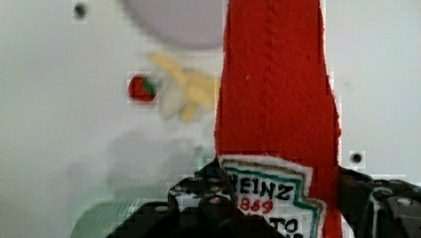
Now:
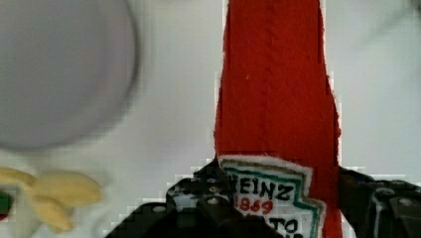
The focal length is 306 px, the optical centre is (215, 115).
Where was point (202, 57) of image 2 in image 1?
[97, 131]
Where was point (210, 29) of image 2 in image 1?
[106, 112]
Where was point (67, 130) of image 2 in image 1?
out of view
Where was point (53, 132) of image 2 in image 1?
out of view
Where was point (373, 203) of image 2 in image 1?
on the gripper
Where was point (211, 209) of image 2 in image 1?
on the gripper
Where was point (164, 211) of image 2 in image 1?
on the gripper
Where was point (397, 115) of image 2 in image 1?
hidden
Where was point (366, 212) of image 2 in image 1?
on the gripper
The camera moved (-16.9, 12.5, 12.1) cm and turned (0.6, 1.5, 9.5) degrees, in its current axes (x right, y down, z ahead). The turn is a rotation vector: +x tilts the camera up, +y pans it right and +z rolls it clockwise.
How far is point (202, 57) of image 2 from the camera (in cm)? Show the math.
Match in image 1: (97, 131)
Lens distortion: small
Corrected for the turn = (97, 131) rotated by (-0.6, -1.5, -9.5) degrees = (92, 155)
Shift in x = 92 - 202 = -110 px
Pixels from centre = 92 - 215 = -123 px
Depth = (focal length * move right - pixels from centre * move ahead) / shift = (306 * (-16.9) - (-123) * 12.1) / (-110) = (-5171.4 - (-1488.3)) / (-110) = -3683.1 / (-110) = 33.5 cm
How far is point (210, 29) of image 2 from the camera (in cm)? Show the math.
Match in image 1: (106, 112)
Lens distortion: small
Corrected for the turn = (106, 112) rotated by (-0.6, -1.5, -9.5) degrees = (98, 134)
Shift in x = 98 - 210 = -112 px
Pixels from centre = 98 - 215 = -117 px
Depth = (focal length * move right - pixels from centre * move ahead) / shift = (306 * (-16.9) - (-117) * 12.1) / (-112) = (-5171.4 - (-1415.7)) / (-112) = -3755.7 / (-112) = 33.5 cm
